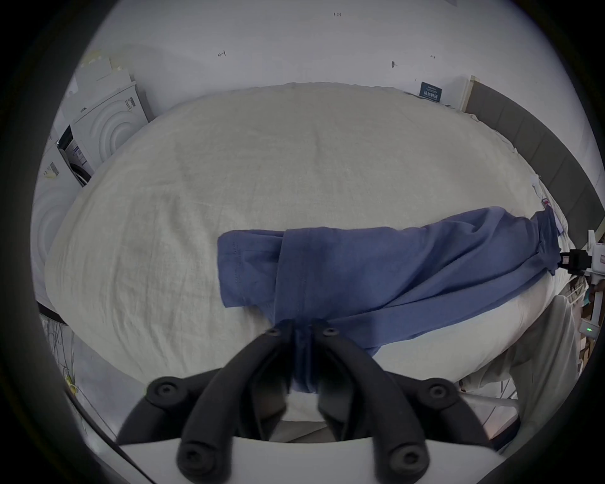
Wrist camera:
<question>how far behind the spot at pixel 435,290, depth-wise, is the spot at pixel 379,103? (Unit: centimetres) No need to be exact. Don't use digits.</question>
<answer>thirty centimetres</answer>
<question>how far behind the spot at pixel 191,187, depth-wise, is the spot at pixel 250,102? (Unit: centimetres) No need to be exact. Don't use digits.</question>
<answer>twenty-two centimetres</answer>
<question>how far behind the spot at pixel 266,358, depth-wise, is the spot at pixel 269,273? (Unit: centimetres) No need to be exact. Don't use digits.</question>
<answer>six centimetres</answer>
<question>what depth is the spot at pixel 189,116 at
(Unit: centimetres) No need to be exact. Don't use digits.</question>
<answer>forty-four centimetres</answer>
